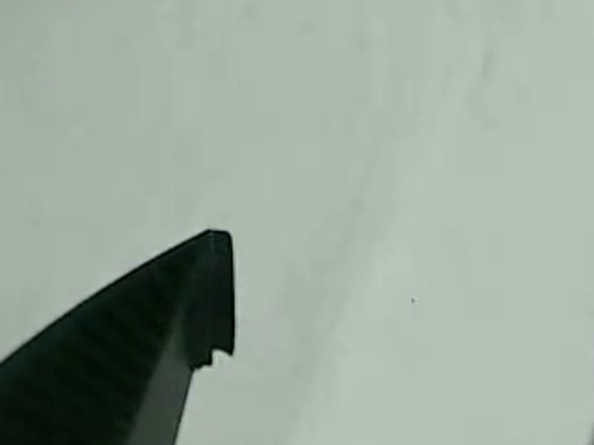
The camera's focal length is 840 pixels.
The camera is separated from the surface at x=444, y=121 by 0.27 metres.
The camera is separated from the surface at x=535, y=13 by 0.27 metres.
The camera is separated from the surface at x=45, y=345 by 0.10 metres.
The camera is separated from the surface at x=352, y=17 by 0.26 metres.
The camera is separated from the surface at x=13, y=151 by 0.25 metres.
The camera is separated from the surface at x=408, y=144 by 0.27 metres.
